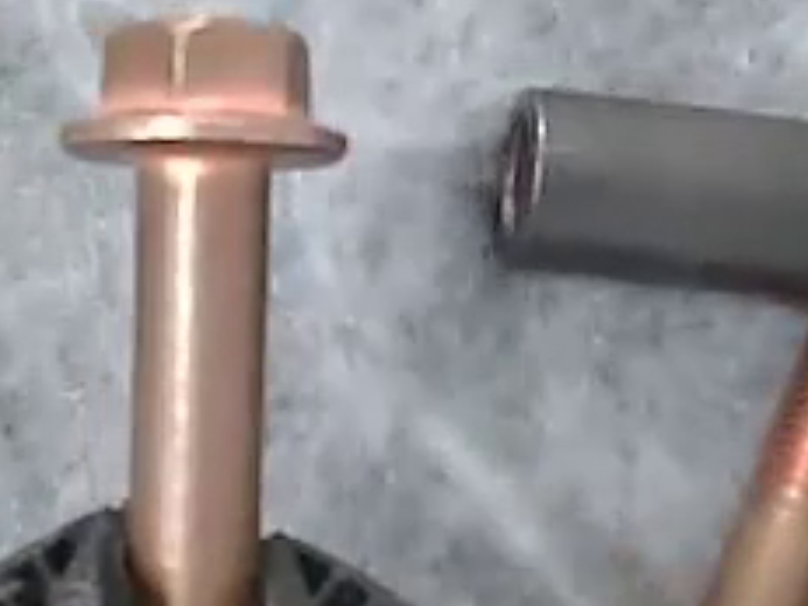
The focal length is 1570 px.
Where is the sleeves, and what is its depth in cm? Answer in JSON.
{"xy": [687, 194], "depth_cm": 16.3}
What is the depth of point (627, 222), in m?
0.16
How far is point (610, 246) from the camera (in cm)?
16.3
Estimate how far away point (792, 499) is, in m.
0.16
